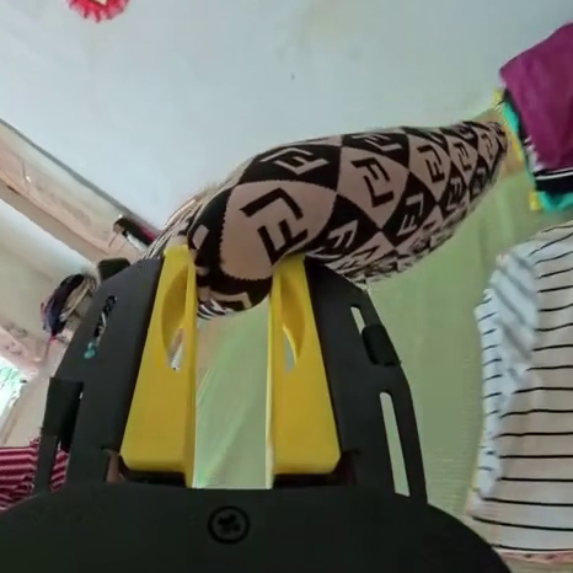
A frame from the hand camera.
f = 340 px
Q1. By how much does the camera's distance to the surface at 31,256 exceed its distance to the surface at 444,118, in cm?
A1. 183.9 cm

Q2. The surface at 46,43 is it farther from camera than the surface at 279,5? (yes/no)
A2. yes

Q3. Next: depth of the surface at 87,269 minus depth of the surface at 63,96. Answer in cm.
A3. 150.4 cm

Q4. How much distance separates the camera from the surface at 17,23, in cm?
A4. 80.2 cm

Q5. How far do you reckon the surface at 46,43 is from the surface at 444,118, in cm?
A5. 146.8 cm

